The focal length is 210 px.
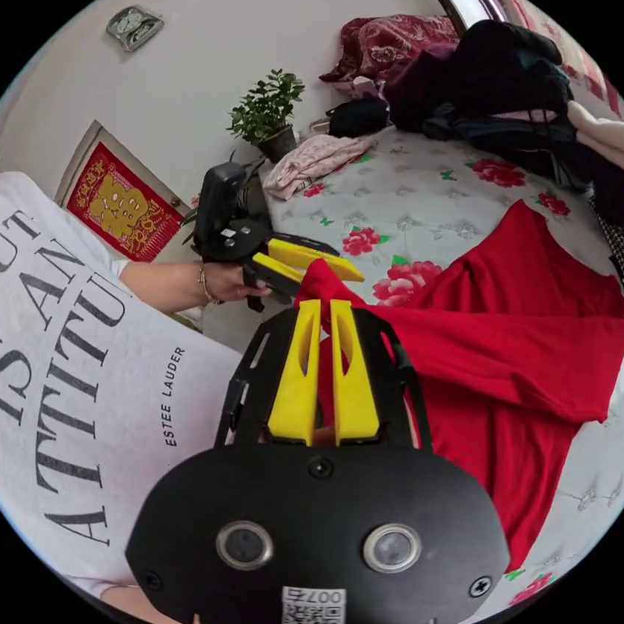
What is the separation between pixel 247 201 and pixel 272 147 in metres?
0.511

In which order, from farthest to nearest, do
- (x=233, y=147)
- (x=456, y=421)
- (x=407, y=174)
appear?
1. (x=233, y=147)
2. (x=407, y=174)
3. (x=456, y=421)

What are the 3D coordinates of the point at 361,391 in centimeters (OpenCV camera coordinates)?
(1.7, 2.8, 7.0)

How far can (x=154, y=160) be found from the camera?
34.99 inches

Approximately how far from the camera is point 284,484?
0.136 ft

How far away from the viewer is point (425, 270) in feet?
0.949

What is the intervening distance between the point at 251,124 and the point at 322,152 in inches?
16.44

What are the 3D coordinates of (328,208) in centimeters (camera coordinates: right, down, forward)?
(4.2, -26.1, 48.6)

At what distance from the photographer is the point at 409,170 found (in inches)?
16.72

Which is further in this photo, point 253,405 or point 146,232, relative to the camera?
point 146,232

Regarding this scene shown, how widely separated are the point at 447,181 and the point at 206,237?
489 mm

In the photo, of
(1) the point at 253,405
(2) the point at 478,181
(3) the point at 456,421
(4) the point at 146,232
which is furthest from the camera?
(4) the point at 146,232

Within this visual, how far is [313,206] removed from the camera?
1.712 feet

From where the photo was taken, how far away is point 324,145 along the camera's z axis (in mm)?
576

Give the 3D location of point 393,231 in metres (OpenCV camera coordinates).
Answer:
(0.152, -0.150, 0.356)

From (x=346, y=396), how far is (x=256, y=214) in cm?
147.1

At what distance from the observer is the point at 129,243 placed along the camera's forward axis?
1.257 meters

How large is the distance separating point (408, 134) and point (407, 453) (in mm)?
874

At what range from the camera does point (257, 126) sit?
65.7cm

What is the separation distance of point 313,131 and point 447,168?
32.40 inches

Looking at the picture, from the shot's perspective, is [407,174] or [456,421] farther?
[407,174]

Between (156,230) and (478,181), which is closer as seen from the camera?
(478,181)

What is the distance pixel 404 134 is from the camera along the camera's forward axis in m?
0.535
